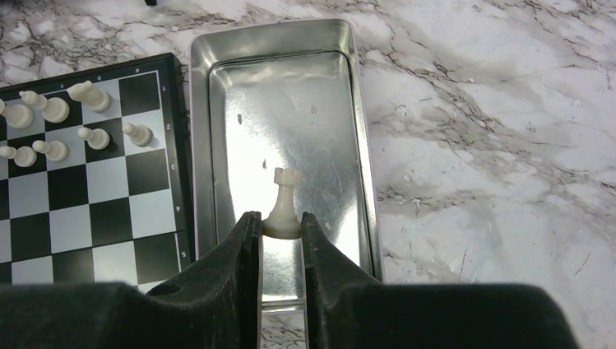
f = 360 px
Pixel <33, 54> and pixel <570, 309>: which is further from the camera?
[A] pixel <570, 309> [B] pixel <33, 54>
B
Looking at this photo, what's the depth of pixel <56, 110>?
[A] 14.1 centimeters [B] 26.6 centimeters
B
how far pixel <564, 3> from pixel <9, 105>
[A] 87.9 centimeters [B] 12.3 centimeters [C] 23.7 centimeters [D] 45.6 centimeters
D
